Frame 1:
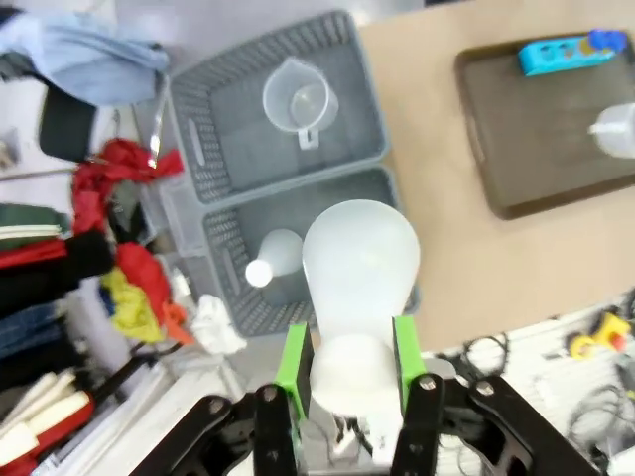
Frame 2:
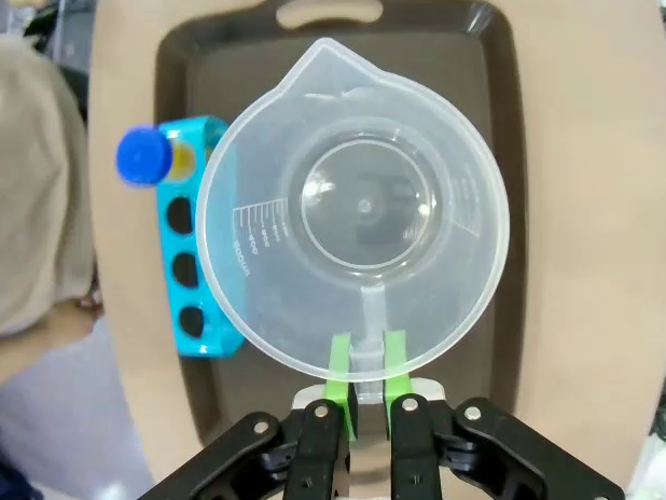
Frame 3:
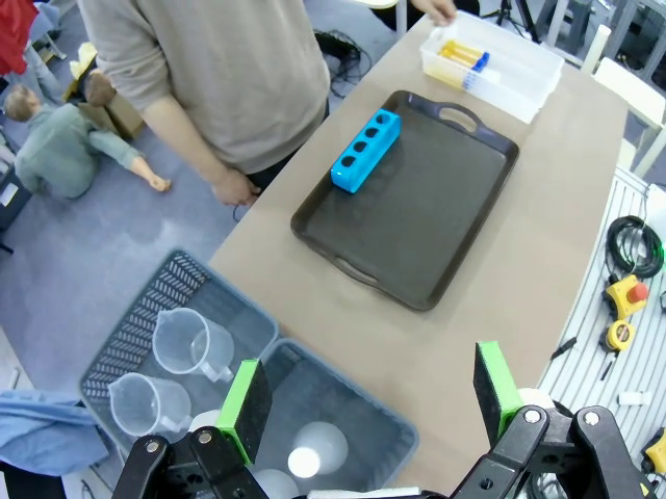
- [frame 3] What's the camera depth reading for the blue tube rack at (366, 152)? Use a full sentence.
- The distance between the lens and the blue tube rack at (366, 152) is 64.8cm.
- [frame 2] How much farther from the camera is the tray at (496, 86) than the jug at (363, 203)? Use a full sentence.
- The camera's distance to the tray at (496, 86) is greater than its distance to the jug at (363, 203) by 7.0cm.
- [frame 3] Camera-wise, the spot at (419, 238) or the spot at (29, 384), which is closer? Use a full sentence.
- Of the spot at (419, 238) and the spot at (29, 384), the lower depth value goes to the spot at (419, 238).
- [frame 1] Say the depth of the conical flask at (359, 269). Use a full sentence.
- The conical flask at (359, 269) sits 19.4cm from the camera.
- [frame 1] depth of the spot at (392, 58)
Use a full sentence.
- Along the camera's viewing axis, the spot at (392, 58) is 54.3cm out.
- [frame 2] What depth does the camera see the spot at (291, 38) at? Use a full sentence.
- Relative to the camera, the spot at (291, 38) sits at a depth of 28.9cm.
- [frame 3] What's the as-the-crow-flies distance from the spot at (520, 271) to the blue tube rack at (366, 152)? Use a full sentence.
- The 3D distance between the spot at (520, 271) and the blue tube rack at (366, 152) comes to 34.1cm.
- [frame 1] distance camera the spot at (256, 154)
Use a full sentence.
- Along the camera's viewing axis, the spot at (256, 154) is 62.4cm out.
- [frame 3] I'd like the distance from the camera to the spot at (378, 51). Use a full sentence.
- The range from the camera to the spot at (378, 51) is 206.2cm.
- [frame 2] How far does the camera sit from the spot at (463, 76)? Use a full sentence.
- The scene depth at the spot at (463, 76) is 28.4cm.
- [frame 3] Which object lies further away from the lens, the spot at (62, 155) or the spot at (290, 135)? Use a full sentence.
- When the spot at (62, 155) and the spot at (290, 135) are compared by camera distance, the farther is the spot at (62, 155).
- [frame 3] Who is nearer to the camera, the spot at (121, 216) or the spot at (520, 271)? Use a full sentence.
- Looking at the spot at (121, 216) and the spot at (520, 271), the camera sits closer to the spot at (520, 271).
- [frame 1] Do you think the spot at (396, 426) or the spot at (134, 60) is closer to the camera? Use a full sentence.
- Between the spot at (396, 426) and the spot at (134, 60), the one that comes first in depth is the spot at (396, 426).
